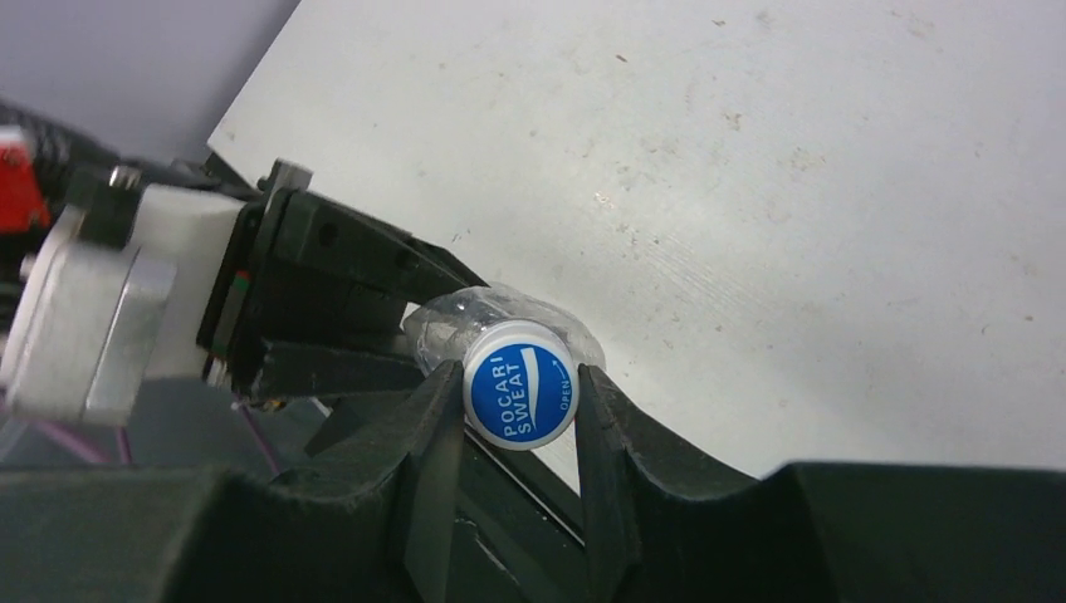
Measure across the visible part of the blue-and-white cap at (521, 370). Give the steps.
Real size: about 3.0 cm
Edges: (521, 320), (521, 449)
Size in the image = 449 - 320 = 129 px
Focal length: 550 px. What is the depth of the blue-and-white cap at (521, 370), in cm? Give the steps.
Distance = focal length * real size / size in the image = 550 * 3.0 / 129 = 12.8 cm
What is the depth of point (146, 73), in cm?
60.6
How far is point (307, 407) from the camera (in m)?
0.588
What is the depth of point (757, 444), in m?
0.450
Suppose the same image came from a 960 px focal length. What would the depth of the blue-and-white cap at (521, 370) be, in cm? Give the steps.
Distance = focal length * real size / size in the image = 960 * 3.0 / 129 = 22.3 cm
